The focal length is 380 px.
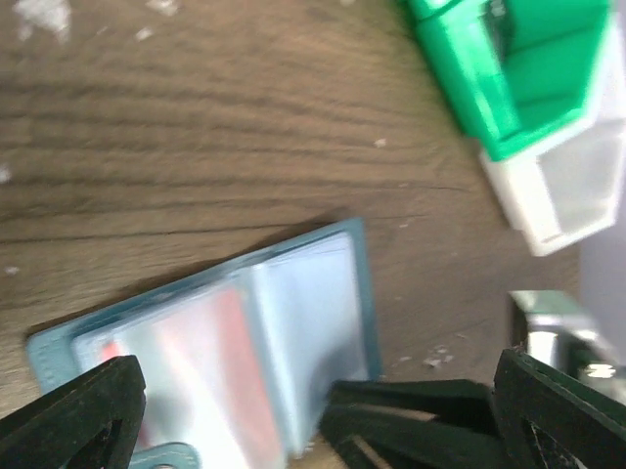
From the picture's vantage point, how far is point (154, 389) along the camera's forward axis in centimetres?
13.8

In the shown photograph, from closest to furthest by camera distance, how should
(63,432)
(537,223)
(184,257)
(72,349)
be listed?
1. (63,432)
2. (72,349)
3. (184,257)
4. (537,223)

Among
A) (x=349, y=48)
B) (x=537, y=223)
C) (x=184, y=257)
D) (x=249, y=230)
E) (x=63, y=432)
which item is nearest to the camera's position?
(x=63, y=432)

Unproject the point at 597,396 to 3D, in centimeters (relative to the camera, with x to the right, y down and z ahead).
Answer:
(5.0, 2.8, 6.7)

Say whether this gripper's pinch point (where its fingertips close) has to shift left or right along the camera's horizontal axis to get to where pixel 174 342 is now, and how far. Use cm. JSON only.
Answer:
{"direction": "left", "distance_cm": 5.4}

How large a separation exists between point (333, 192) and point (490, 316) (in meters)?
0.227

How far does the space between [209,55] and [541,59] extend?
0.300m

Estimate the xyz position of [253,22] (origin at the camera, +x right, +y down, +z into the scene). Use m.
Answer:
(-0.030, -0.103, 0.182)

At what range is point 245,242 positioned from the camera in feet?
0.592

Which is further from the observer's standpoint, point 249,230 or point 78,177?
point 249,230

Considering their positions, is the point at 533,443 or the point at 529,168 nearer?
the point at 533,443

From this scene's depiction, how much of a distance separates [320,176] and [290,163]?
0.068ft

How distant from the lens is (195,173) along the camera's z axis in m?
0.163

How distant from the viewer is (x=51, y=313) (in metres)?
0.130

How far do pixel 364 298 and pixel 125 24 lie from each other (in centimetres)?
17.1

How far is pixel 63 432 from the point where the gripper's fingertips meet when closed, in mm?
53

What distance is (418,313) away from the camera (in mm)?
276

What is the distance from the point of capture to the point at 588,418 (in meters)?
0.063

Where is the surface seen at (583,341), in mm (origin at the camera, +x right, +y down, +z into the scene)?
(105, 41, 150)

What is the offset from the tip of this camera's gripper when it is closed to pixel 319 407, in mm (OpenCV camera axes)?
(1, 54, 104)

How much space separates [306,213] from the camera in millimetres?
205

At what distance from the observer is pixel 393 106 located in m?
0.254

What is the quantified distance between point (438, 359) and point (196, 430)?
20.5cm

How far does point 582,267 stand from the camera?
581 millimetres

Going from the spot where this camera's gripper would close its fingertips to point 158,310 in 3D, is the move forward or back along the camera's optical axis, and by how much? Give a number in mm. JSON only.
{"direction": "forward", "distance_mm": 44}

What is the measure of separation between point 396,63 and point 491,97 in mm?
70
